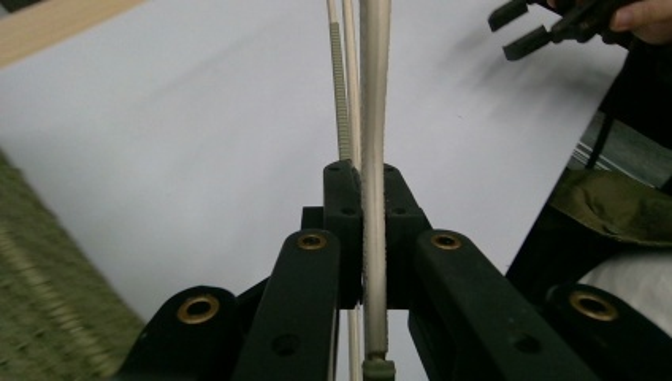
Seen from the camera, which is farther off, the spot at pixel (458, 191) or the spot at pixel (465, 315)?
[1] the spot at pixel (458, 191)
[2] the spot at pixel (465, 315)
[1]
From the camera, how far is the spot at pixel (92, 116)?
[1] 33.1 centimeters
[2] 15.3 centimeters
[1]
Find the depth of the spot at pixel (0, 140).
[1] 15.3 centimeters
[2] 7.6 centimeters
[3] 30.8 centimeters
[3]
Which sits in front relative to the camera, the spot at pixel (110, 167) or the spot at pixel (406, 81)?
[1] the spot at pixel (406, 81)
[2] the spot at pixel (110, 167)
[2]
What distance separates the spot at pixel (314, 130) from the camera?
[1] 4.2 centimeters
[2] 8.5 centimeters
[3] 17.4 centimeters
[4] 35.6 centimeters
[4]
Between the spot at pixel (314, 130) and the spot at pixel (0, 140), what's the distance?
[1] 28.4 centimeters
[2] 50.8 centimeters
[1]
How far does the spot at pixel (92, 116) sit from the spot at pixel (458, 191)?
[1] 36.6 centimeters
[2] 18.8 centimeters
[1]
